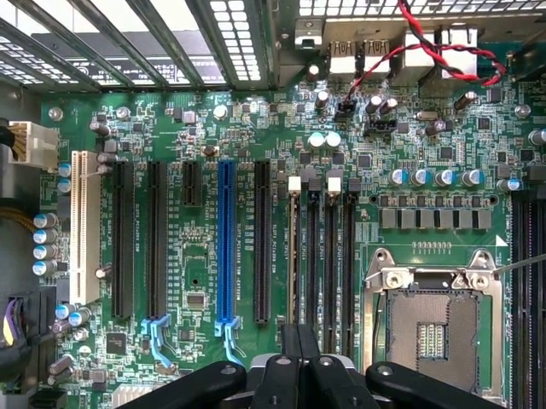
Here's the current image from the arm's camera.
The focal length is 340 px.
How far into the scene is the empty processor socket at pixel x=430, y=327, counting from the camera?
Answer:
I'd estimate 18.8 cm.
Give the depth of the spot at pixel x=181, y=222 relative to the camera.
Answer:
Roughly 19.7 cm.
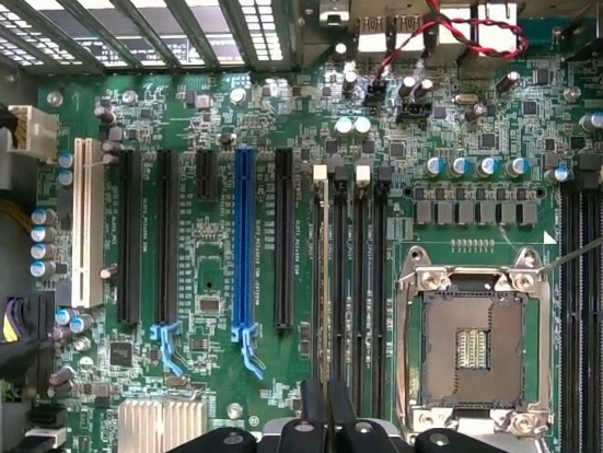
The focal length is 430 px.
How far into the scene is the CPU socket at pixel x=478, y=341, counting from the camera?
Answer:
I'd estimate 21.8 cm.
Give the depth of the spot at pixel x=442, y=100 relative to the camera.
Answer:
Roughly 22.4 cm.
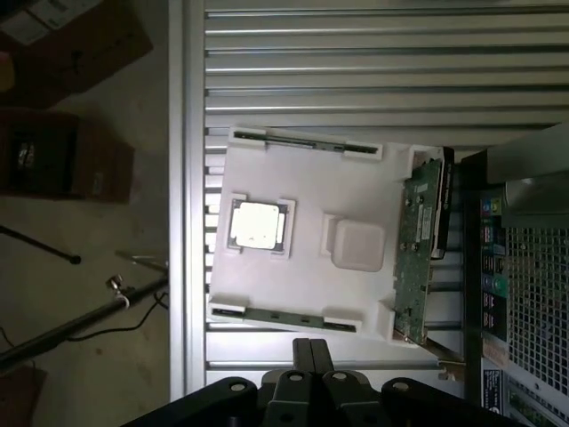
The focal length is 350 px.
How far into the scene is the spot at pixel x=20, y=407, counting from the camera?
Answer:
I'd estimate 118.3 cm.
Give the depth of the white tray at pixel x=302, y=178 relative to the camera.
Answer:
Roughly 34.7 cm.
